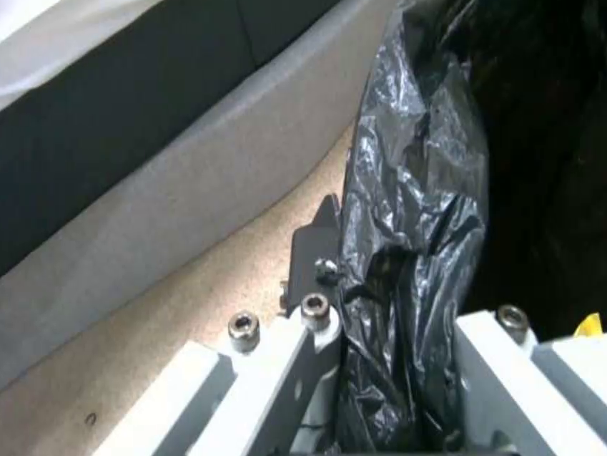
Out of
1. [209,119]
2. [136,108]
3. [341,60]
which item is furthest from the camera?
[341,60]

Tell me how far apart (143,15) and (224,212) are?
0.257 m

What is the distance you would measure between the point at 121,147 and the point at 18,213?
0.126m

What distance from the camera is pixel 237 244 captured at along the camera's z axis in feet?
2.001

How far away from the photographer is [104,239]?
504 mm

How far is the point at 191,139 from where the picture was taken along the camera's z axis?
0.513 m

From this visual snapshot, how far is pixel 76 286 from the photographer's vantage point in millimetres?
518

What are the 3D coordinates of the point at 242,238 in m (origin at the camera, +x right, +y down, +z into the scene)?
(-0.108, 0.015, 0.617)

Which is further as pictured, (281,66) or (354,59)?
(354,59)

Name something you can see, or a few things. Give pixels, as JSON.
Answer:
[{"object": "crinkled liner", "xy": [420, 202]}]

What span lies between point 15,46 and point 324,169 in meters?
0.472

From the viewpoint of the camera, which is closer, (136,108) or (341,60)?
(136,108)

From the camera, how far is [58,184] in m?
0.417

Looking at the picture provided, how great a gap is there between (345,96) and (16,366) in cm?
65.0

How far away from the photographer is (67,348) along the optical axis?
1.806ft

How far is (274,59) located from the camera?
572 mm

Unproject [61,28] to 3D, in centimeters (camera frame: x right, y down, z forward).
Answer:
(-24.1, -14.9, 34.2)

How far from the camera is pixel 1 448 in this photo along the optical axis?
47.9cm
